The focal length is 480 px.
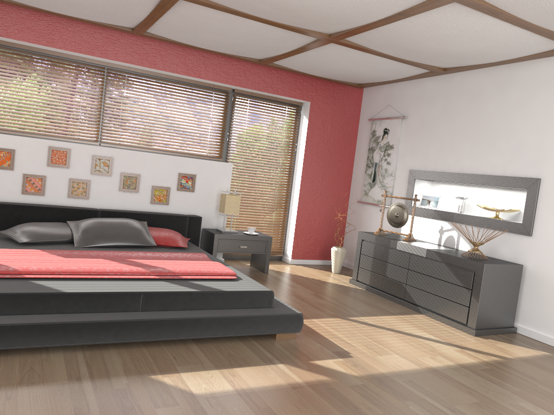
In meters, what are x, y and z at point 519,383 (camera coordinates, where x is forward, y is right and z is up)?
(3.04, 1.53, -1.12)

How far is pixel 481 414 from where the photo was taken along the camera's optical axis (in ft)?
8.31

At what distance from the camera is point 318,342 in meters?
3.36

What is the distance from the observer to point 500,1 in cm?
301

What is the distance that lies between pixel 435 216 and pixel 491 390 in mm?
2535

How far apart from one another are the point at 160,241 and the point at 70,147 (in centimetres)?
134

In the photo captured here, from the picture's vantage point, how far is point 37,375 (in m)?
2.38

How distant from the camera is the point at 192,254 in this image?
165 inches

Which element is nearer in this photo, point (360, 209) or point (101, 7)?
point (101, 7)

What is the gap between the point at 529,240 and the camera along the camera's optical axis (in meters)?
4.21

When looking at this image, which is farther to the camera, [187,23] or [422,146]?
[422,146]

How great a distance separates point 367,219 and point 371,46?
2.50 metres

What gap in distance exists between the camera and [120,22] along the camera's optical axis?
449cm

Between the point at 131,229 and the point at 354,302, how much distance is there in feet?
7.25

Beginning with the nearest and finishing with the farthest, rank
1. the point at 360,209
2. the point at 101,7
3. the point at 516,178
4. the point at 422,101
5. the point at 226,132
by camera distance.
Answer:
the point at 101,7
the point at 516,178
the point at 422,101
the point at 226,132
the point at 360,209

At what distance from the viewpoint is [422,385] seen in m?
2.83

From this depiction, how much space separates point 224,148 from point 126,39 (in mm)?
1629

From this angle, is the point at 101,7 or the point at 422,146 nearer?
the point at 101,7

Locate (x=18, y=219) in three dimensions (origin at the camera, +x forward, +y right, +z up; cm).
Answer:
(448, -242, -11)

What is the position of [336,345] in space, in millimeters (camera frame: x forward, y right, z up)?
(3334, 412, -961)

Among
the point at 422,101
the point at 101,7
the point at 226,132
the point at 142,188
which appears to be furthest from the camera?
the point at 226,132

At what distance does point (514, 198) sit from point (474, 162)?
512 mm

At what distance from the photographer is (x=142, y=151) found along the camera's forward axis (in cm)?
541
